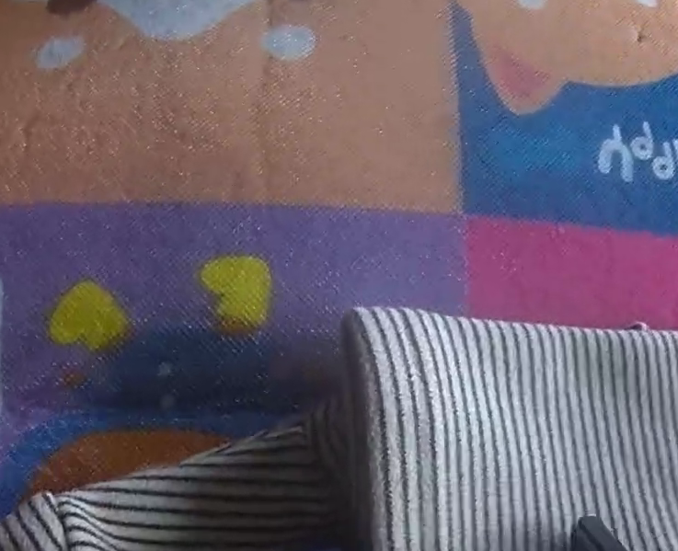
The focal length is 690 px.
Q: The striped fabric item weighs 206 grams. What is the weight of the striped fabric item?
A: 206 grams
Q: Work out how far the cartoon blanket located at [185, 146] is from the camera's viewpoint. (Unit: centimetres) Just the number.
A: 20.5
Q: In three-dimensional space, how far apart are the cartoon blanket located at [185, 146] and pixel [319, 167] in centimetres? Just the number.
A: 4.2
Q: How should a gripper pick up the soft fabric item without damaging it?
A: Pinch a fold and lift gently
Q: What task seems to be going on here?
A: A striped garment appears to be being folded or arranged on a colorful mat.
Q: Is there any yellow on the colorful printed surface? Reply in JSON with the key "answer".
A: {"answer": "yes"}
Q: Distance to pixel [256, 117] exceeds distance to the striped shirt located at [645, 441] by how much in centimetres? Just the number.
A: 5.1
